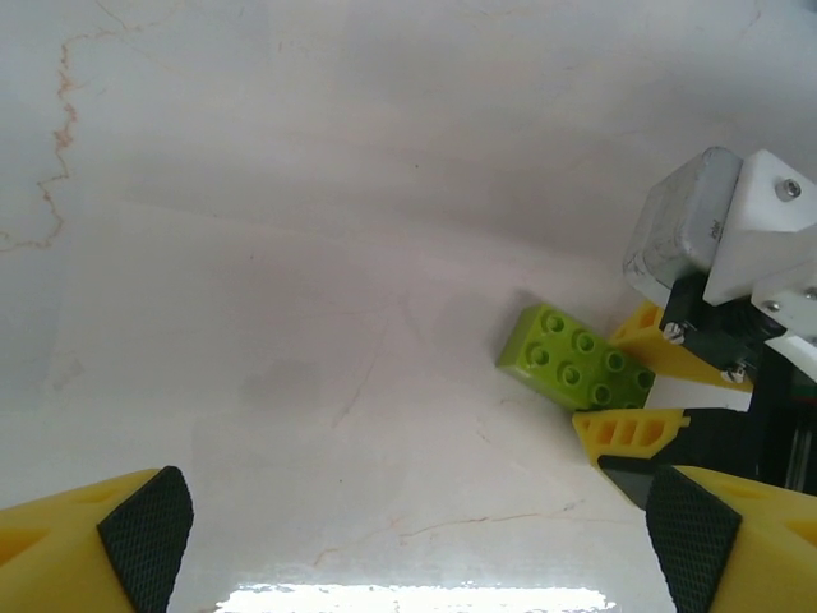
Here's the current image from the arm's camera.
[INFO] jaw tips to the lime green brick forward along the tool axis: 0.111 m
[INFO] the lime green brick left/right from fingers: 0.057 m right
